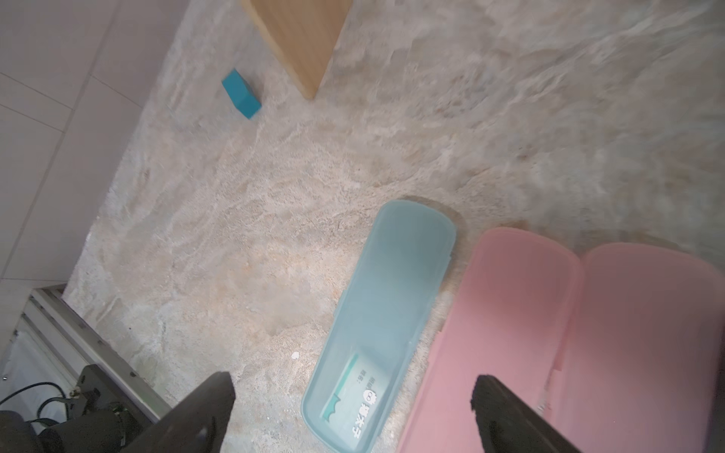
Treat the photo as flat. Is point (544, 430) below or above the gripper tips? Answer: Below
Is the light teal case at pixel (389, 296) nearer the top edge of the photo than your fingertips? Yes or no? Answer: Yes
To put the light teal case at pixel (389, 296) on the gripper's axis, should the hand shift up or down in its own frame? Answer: Down
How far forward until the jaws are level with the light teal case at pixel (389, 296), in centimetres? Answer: 13.5 centimetres
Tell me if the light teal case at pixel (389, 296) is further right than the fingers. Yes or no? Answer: Yes
